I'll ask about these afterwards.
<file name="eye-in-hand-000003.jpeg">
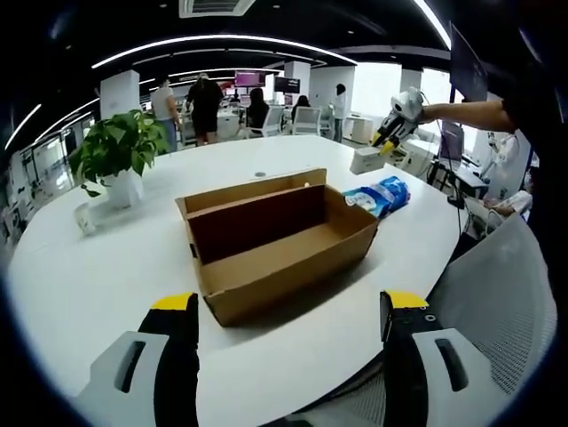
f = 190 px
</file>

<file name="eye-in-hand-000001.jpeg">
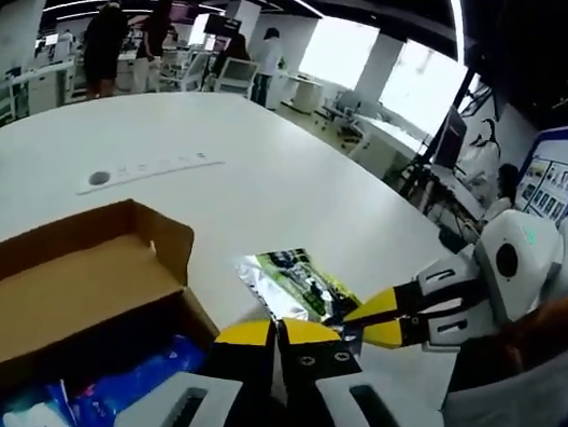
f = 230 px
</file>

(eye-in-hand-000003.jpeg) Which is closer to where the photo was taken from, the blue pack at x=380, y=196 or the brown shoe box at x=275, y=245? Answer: Pretty sure it's the brown shoe box.
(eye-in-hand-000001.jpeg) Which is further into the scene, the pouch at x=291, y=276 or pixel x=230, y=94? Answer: Probably pixel x=230, y=94.
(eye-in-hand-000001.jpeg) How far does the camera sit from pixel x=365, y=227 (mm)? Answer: 428 mm from the camera.
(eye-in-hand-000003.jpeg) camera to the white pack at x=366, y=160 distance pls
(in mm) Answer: It's about 434 mm away.
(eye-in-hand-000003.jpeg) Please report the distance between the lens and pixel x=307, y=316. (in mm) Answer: It's 247 mm away.
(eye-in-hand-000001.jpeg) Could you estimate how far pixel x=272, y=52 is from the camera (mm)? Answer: It's 2819 mm away.
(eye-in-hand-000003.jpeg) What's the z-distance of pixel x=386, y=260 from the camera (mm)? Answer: 343 mm from the camera.
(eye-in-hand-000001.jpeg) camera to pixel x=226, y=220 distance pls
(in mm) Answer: Roughly 322 mm from the viewpoint.
